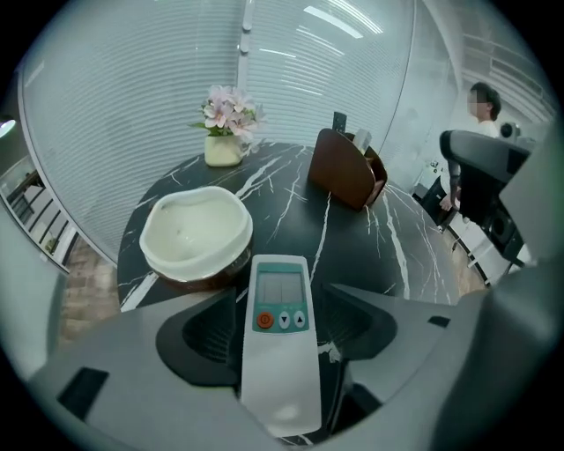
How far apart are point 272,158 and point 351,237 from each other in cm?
33.5

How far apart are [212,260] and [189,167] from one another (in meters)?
0.352

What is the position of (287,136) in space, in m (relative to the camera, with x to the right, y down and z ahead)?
(0.032, -0.440, 0.596)

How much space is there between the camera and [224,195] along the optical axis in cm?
12.5

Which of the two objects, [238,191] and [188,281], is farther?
[238,191]

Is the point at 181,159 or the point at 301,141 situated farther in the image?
the point at 301,141

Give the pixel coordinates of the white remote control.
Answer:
(278, 348)

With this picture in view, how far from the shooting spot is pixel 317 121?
0.575 metres

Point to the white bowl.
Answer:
[196, 232]

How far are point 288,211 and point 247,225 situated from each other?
0.116 m

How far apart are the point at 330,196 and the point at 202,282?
26.9 centimetres

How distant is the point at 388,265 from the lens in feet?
0.531

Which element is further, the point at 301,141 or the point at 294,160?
the point at 301,141

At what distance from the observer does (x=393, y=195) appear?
342mm

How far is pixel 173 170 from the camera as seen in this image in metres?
0.292

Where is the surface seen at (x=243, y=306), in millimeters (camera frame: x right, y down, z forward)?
(-36, 78, 113)

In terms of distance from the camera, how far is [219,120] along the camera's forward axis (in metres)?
0.219

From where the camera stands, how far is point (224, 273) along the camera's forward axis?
89mm

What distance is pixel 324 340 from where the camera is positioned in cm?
10.1
